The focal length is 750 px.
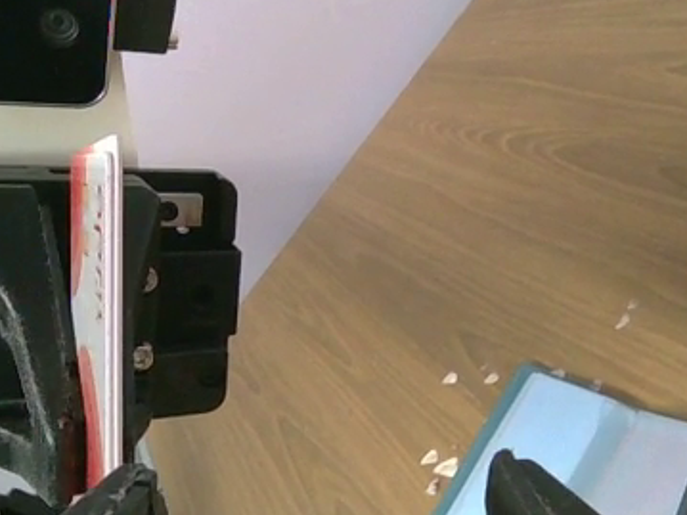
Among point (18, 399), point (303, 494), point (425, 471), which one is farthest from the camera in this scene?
point (303, 494)

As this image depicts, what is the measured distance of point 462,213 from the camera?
56.5 centimetres

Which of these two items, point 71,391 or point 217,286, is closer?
point 71,391

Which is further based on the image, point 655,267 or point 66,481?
point 655,267

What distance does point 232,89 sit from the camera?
76.5 centimetres

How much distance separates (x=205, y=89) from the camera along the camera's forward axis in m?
0.756

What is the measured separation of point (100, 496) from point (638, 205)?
0.406 m

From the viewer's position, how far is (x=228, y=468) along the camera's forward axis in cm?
60.3

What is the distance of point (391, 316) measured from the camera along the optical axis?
0.554 m

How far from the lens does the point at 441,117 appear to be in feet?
2.233

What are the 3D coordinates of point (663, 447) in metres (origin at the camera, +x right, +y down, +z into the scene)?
(0.129, 0.077, 0.306)

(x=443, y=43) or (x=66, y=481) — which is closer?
(x=66, y=481)

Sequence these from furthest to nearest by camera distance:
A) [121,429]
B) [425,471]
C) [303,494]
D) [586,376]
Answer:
1. [303,494]
2. [425,471]
3. [586,376]
4. [121,429]

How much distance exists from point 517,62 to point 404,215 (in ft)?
0.531

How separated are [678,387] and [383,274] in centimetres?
28.4

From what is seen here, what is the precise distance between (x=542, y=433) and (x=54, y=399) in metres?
0.291

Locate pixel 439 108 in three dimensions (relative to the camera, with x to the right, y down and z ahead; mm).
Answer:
(88, -139, 697)

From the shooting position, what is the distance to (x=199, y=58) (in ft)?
2.448

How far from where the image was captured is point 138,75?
0.728 meters

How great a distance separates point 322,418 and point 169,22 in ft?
1.316

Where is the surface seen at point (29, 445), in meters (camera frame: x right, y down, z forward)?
(-0.058, 0.035, 0.137)

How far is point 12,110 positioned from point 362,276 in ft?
1.496

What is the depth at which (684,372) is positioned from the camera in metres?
0.348
